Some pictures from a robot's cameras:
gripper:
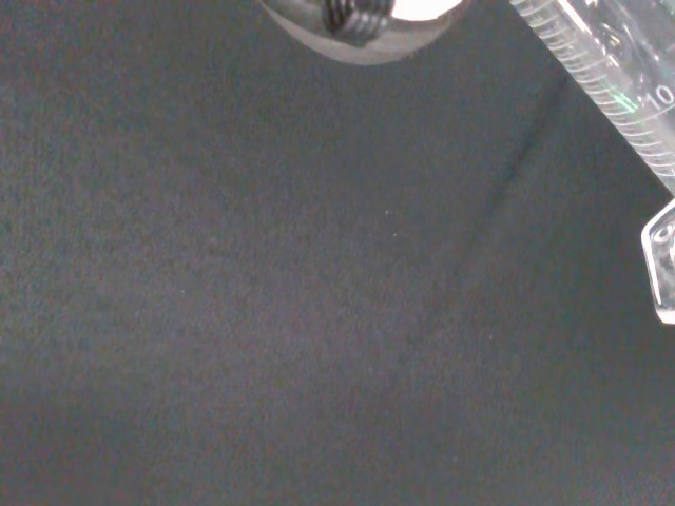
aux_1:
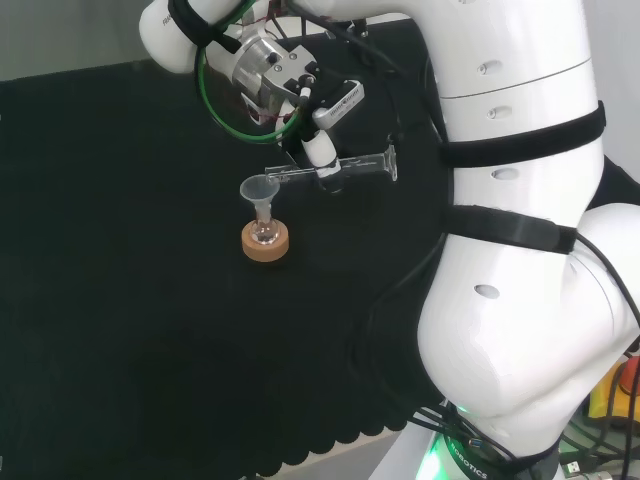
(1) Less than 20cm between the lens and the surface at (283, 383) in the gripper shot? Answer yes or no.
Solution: no
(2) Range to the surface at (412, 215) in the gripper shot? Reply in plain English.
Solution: The depth is 31.4cm.
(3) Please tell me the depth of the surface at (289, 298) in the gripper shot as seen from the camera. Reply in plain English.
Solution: I'd estimate 31.4cm.
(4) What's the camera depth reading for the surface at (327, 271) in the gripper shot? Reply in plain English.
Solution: 31.4cm, roughly.
